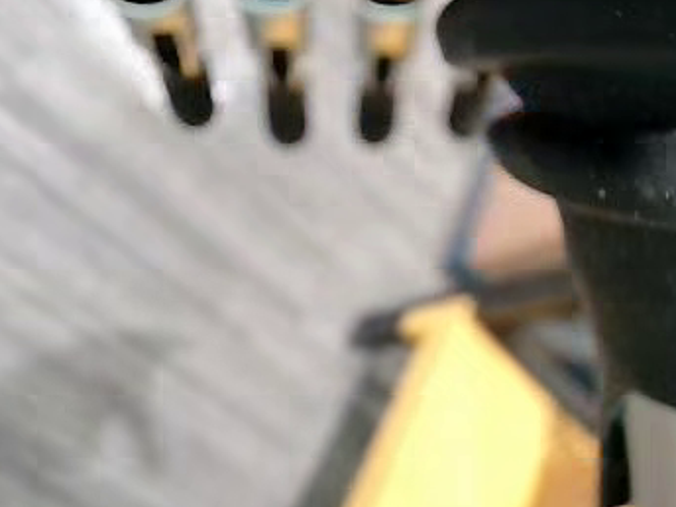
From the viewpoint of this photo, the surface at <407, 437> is 518 mm away.
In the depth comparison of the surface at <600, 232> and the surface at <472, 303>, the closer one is the surface at <600, 232>.
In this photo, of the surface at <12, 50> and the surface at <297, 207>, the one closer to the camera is the surface at <12, 50>.
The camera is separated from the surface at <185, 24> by 132 mm.
